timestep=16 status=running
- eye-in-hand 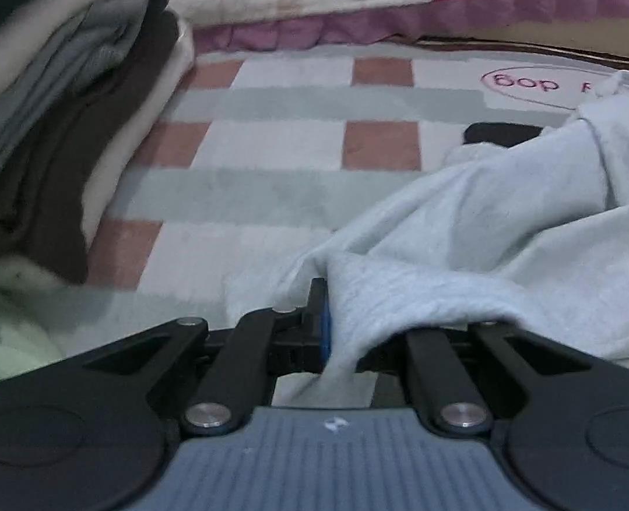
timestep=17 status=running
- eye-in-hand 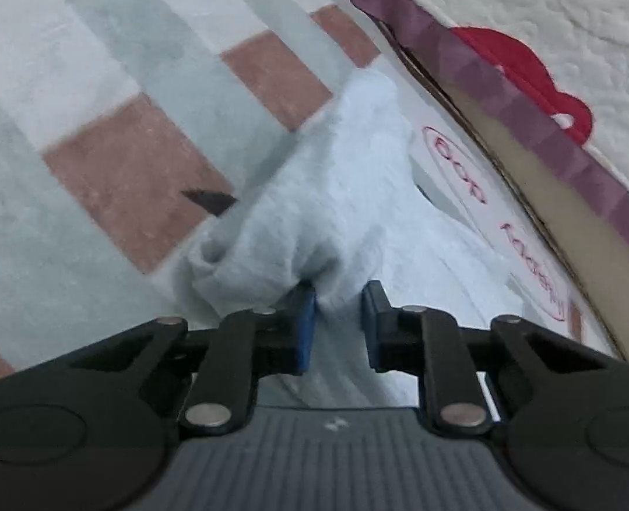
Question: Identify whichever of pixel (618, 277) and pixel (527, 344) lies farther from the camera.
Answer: pixel (618, 277)

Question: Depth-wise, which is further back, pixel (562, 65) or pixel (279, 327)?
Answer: pixel (562, 65)

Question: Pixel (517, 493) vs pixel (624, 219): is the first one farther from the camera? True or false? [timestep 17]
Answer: false

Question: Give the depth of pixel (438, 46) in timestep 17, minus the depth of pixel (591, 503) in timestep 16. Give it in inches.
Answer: 13.9 inches

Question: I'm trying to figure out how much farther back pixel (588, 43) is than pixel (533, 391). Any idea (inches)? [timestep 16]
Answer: 15.6 inches

